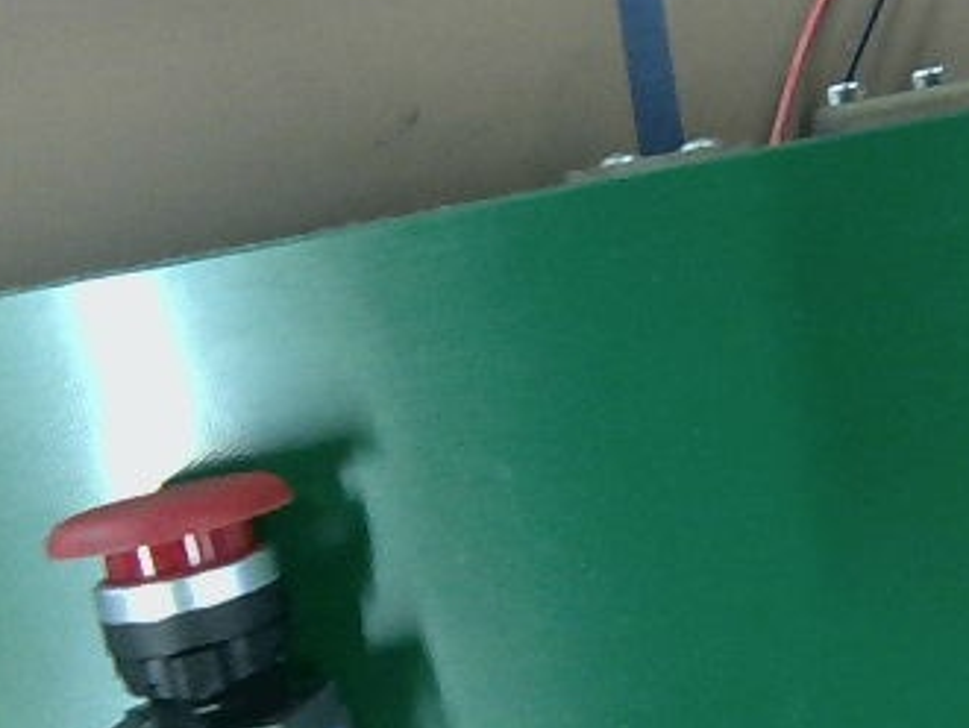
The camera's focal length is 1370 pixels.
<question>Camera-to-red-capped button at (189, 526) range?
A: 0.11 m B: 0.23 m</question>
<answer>B</answer>
